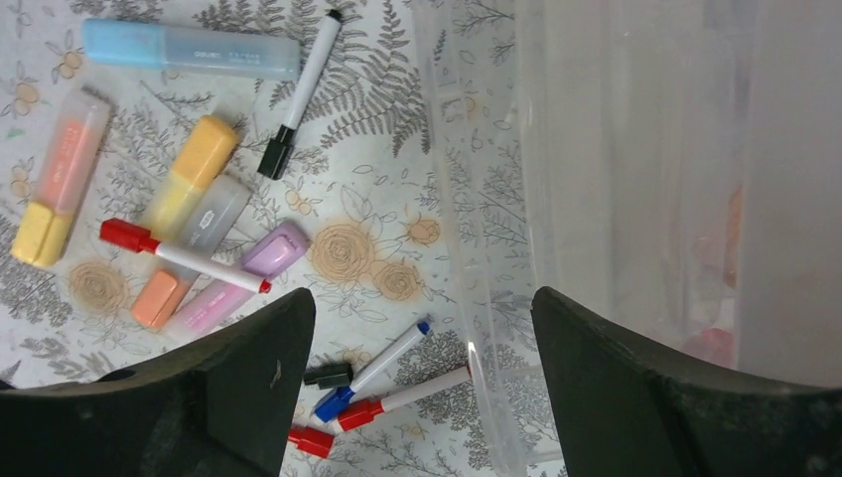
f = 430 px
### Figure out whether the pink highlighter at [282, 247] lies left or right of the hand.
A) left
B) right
A)

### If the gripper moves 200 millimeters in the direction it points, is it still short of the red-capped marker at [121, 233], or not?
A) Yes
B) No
B)

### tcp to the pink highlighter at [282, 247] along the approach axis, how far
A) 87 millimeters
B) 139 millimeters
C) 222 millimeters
A)

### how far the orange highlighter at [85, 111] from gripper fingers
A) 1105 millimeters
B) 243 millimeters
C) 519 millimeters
B)

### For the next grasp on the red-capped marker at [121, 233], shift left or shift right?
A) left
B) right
A)

